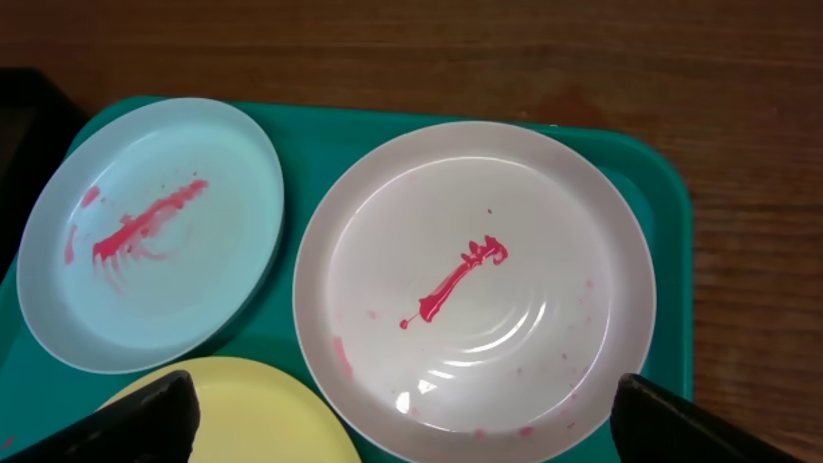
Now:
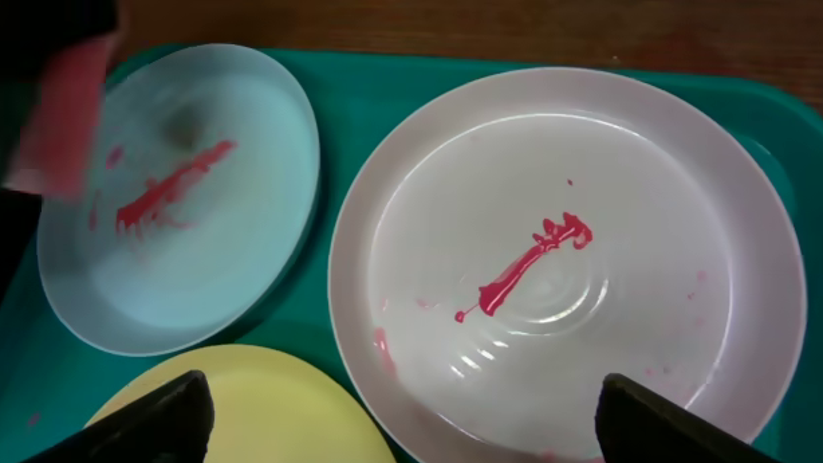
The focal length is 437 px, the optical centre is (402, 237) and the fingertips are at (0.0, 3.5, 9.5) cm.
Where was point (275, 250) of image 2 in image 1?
[243, 274]
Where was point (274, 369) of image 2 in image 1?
[247, 377]
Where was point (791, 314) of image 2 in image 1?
[647, 310]
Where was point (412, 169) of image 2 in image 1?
[363, 203]
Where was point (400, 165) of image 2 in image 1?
[353, 200]
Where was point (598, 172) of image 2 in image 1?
[511, 203]
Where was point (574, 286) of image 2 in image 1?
[494, 295]
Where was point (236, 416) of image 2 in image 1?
[215, 422]
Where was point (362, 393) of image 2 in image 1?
[325, 392]
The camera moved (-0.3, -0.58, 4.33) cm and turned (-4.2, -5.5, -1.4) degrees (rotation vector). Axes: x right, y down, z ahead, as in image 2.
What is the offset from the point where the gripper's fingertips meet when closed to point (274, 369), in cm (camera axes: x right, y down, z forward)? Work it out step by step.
In image 1: (247, 377)
Lens distortion: small
Without the rotation = (247, 377) rotated by (4.2, 5.5, 1.4) degrees = (293, 336)
Parallax in y = 336 − 369 = -33 px
Pixels from centre = 336 − 237 = 99 px
Depth = (focal length × move down − pixels from centre × move ahead) ÷ parallax = (437 × (-0.58) − 99 × 4.33) ÷ (-33) = (-253.46 − 428.67) ÷ (-33) = -682.13 ÷ (-33) = 20.7 cm
Right of the camera = (x − centre x) × depth ÷ focal length = (274 − 402) × 20.7 ÷ 437 = -6.1 cm
Down from the camera = (y − centre y) × depth ÷ focal length = (369 − 237) × 20.7 ÷ 437 = 6.3 cm
From the fingertips = (right, down, depth) − fingertips = (-6.1, 6.3, 20.7) − (0.0, 3.5, 9.5) = (-6.1, 2.8, 11.2) cm
Between the fingers? no
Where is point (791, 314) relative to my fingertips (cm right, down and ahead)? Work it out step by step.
In image 1: (647, 310)
Lens distortion: small
Without the rotation = (647, 310) rotated by (4.2, 5.5, 1.4) degrees = (701, 288)
Parallax in x = 701 − 791 = -90 px
Pixels from centre = 701 − 402 = 299 px
Depth = (focal length × move right − pixels from centre × move ahead) ÷ parallax = (437 × (-0.3) − 299 × 4.33) ÷ (-90) = (-131.1 − 1294.67) ÷ (-90) = -1425.77 ÷ (-90) = 15.8 cm
Right of the camera ≈ 14.3 cm
Down from the camera ≈ 2.8 cm
From the fingertips = (right, down, depth) − fingertips = (14.3, 2.8, 15.8) − (0.0, 3.5, 9.5) = (14.3, -0.7, 6.3) cm
Between the fingers? no
